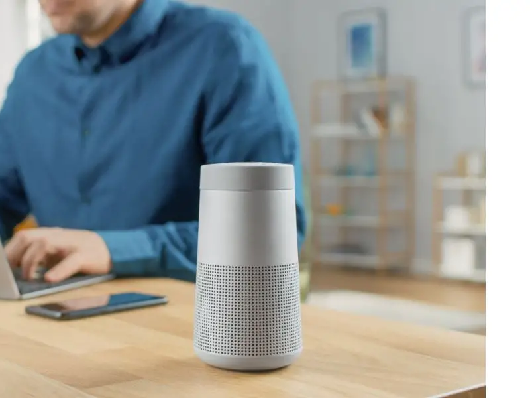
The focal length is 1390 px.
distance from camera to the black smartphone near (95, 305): 4.8 ft
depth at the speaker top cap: 3.9 ft
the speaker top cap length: 0.3 ft
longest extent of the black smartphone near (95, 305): 0.5 ft
